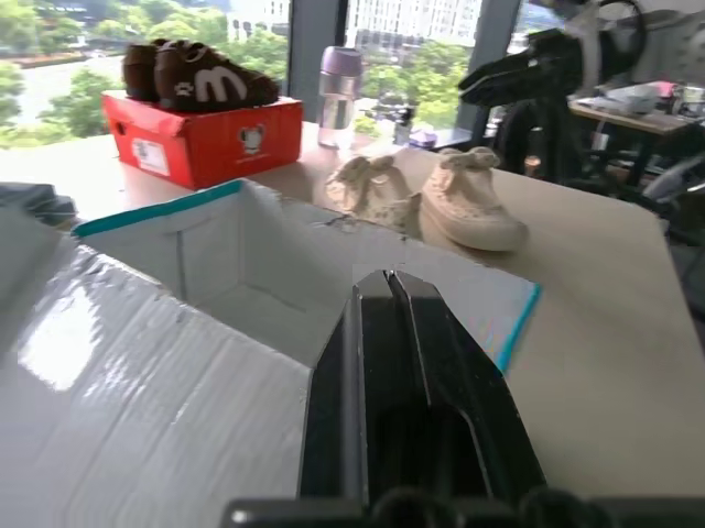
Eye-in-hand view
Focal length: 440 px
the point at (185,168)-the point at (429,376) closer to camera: the point at (429,376)
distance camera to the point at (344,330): 74 millimetres
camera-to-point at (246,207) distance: 299 millimetres
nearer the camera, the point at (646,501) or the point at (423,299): the point at (646,501)
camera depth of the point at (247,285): 321 millimetres
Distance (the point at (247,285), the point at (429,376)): 274 millimetres
